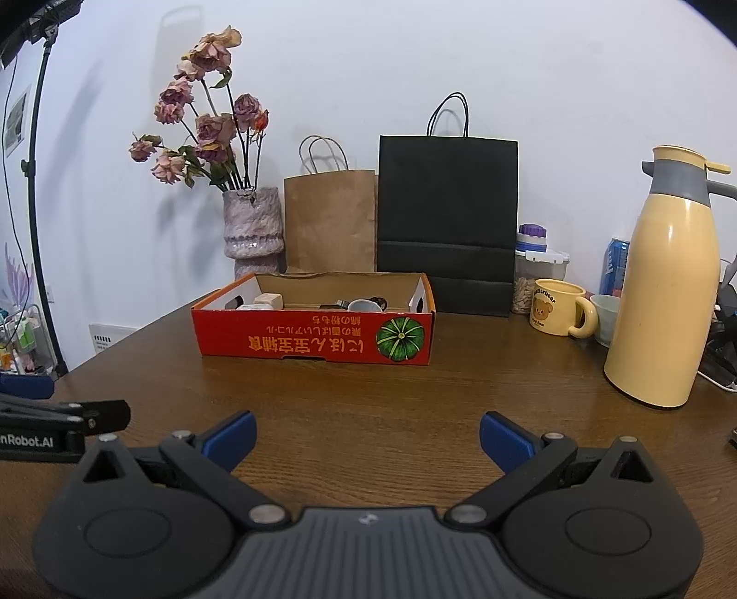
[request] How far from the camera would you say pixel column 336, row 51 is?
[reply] 57.2 centimetres.
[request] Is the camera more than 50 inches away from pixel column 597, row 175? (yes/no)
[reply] No.
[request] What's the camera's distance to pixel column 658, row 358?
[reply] 29.4 centimetres.
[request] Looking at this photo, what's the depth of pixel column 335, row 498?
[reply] 23.2 centimetres.
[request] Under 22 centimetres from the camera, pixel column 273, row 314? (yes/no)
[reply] No.
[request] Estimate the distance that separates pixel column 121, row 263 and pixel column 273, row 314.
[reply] 88.8 centimetres.
